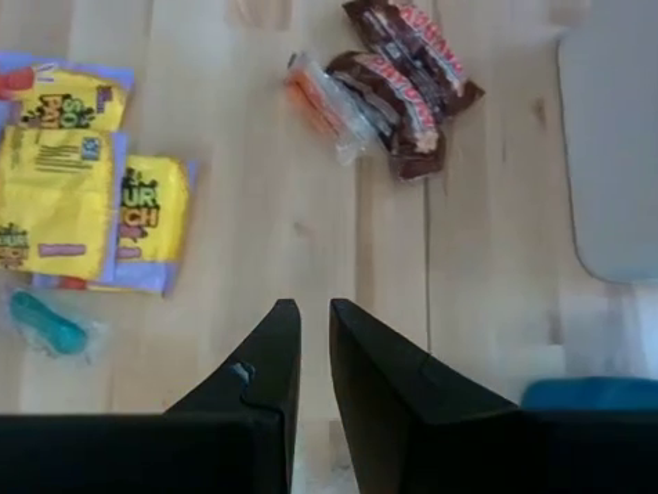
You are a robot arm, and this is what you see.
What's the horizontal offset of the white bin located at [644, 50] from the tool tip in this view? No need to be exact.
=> Laterally, the white bin lies away from the gripper tips by 7 inches to the right.
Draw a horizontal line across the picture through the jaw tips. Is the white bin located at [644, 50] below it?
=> No.
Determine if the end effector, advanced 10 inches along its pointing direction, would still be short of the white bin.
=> no
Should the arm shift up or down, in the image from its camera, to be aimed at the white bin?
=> In the wrist camera image, pointing straight at the white bin requires the gripper to move up.
